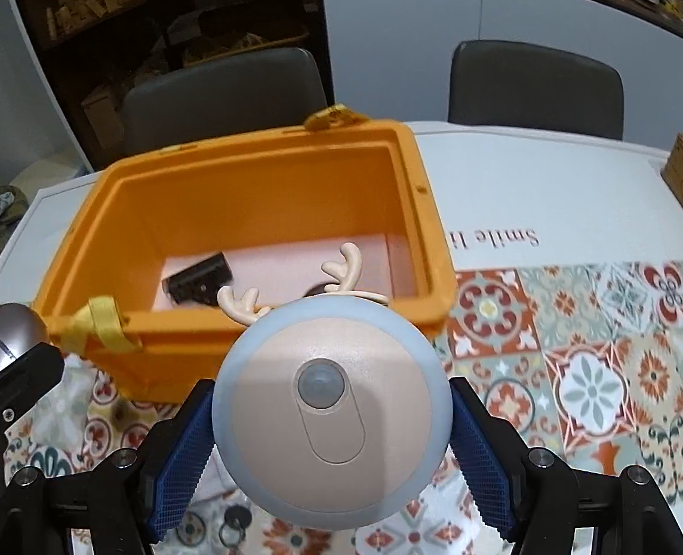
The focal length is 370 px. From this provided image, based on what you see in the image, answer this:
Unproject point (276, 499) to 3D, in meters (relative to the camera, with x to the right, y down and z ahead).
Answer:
(-0.017, 0.059, 0.085)

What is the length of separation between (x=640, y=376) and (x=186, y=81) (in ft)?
2.566

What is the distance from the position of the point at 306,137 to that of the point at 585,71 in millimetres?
571

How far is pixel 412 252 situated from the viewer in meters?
0.227

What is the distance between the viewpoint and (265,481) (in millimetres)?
86

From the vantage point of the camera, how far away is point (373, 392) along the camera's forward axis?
0.300 ft

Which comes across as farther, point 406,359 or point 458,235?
point 458,235

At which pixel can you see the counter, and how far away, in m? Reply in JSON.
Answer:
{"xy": [595, 189], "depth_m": 0.451}

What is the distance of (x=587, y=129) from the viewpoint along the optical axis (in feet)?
1.789

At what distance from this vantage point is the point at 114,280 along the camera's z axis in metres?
0.299

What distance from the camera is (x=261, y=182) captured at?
327 mm

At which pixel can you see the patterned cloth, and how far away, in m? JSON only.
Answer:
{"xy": [595, 374], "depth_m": 0.292}

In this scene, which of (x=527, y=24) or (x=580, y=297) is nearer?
(x=580, y=297)

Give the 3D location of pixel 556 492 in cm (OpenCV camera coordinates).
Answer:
(4.5, 4.4, 5.7)

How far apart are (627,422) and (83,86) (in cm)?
152.8

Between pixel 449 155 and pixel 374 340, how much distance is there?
47.1 centimetres

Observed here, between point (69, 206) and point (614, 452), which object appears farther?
point (69, 206)

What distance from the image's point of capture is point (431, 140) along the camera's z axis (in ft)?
1.727

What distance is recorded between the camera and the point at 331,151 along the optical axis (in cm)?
30.3
